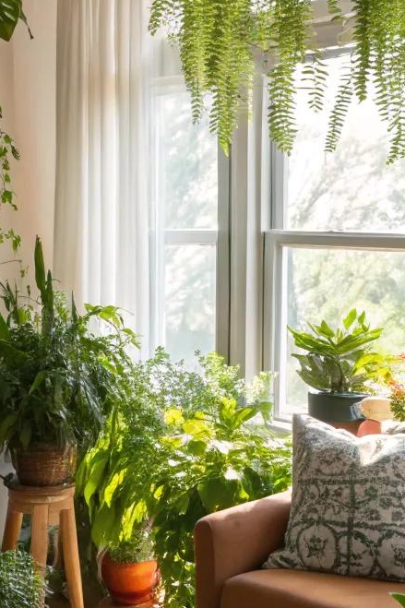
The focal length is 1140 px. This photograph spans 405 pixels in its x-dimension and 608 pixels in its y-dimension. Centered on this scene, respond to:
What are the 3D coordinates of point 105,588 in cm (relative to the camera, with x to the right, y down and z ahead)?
(-38, 112, 444)

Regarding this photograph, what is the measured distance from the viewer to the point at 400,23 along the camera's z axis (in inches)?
61.5

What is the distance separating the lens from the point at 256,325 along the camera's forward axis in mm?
4264

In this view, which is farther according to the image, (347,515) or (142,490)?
(142,490)

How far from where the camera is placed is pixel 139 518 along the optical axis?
13.4ft

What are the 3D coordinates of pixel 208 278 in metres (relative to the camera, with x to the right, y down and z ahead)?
(0.02, -0.10, 4.45)

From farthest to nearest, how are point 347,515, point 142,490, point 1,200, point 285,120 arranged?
point 1,200 → point 142,490 → point 347,515 → point 285,120

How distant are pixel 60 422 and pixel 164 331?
0.82 metres

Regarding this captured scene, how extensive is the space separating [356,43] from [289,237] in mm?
2536

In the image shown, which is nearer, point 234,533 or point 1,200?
point 234,533

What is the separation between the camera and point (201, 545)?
3.21 metres

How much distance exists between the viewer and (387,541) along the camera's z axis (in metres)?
3.11

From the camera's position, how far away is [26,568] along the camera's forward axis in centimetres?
351

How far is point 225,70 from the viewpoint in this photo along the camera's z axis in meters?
1.64

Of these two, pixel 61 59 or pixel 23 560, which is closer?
pixel 23 560

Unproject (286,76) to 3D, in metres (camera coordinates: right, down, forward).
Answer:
(0.12, -0.32, 1.62)

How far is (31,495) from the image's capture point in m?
3.88

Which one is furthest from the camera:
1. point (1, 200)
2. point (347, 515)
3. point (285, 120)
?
point (1, 200)

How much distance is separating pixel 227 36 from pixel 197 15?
0.05 metres

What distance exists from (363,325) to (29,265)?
5.42 ft

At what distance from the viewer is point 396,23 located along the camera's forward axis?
1563mm

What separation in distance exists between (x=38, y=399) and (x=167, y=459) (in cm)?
50

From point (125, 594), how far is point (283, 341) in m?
1.18
